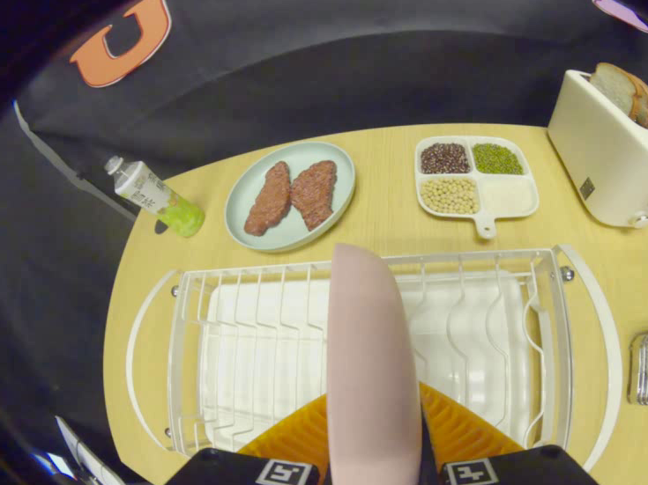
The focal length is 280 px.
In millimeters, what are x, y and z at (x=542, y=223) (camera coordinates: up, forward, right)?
(40, 286, 275)

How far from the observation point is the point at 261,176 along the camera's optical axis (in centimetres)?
50.0

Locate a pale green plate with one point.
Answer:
(290, 194)

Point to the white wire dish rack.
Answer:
(550, 333)

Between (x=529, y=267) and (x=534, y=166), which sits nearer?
(x=529, y=267)

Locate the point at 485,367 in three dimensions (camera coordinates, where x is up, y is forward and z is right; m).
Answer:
(-0.144, 0.226, 0.160)

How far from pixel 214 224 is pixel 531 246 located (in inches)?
19.58

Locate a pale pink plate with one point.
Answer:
[370, 377]

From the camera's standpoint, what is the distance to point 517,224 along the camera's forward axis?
0.977 ft

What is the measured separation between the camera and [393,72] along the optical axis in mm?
394

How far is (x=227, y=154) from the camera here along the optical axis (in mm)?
614

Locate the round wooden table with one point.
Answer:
[629,279]

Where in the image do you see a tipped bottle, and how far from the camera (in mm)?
[155, 196], 389 mm

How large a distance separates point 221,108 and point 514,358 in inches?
26.13

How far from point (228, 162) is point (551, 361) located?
68.2 cm

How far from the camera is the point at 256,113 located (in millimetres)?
504

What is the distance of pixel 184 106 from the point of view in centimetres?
46.6

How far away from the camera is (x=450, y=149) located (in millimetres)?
386

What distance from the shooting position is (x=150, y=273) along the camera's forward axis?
0.505m

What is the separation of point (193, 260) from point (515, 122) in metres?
0.673

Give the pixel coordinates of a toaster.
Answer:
(619, 152)

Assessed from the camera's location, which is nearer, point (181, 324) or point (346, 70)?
point (181, 324)

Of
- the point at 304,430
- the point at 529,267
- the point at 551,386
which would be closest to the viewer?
the point at 304,430
